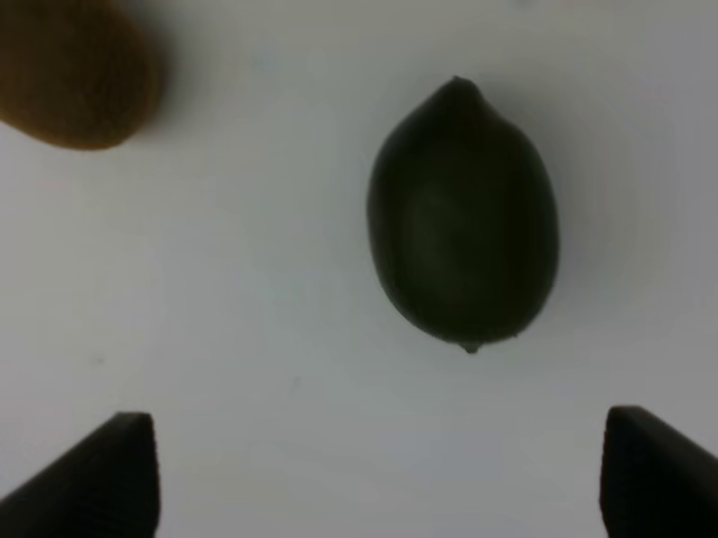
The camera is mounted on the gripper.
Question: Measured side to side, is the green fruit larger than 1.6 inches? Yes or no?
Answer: yes

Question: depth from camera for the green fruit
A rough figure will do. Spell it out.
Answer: eight inches

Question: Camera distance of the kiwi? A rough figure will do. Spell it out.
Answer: nine inches

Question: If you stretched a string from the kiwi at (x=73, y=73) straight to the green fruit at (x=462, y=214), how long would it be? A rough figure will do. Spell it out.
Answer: five inches

